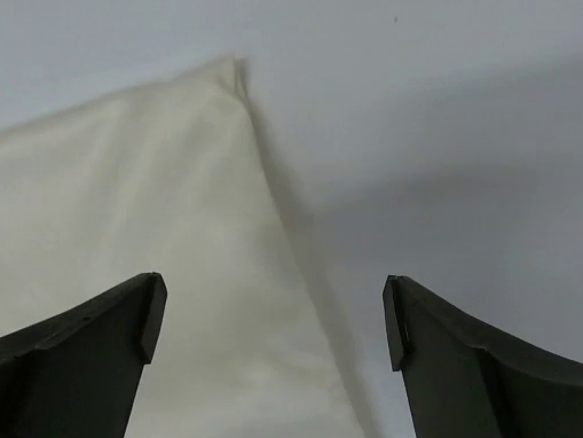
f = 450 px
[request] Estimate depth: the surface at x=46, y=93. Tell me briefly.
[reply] Roughly 24.0 cm from the viewpoint.
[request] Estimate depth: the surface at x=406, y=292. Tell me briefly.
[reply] Roughly 13.2 cm from the viewpoint.
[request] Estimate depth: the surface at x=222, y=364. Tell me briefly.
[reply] Roughly 23.3 cm from the viewpoint.
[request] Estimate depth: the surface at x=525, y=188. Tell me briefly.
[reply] Roughly 23.0 cm from the viewpoint.
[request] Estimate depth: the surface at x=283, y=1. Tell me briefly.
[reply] Roughly 23.5 cm from the viewpoint.
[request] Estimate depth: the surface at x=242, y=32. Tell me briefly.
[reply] Roughly 23.6 cm from the viewpoint.
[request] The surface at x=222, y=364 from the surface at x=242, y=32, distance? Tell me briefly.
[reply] Somewhere around 17.3 cm.
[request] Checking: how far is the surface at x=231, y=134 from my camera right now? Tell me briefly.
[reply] Close to 23.5 cm.
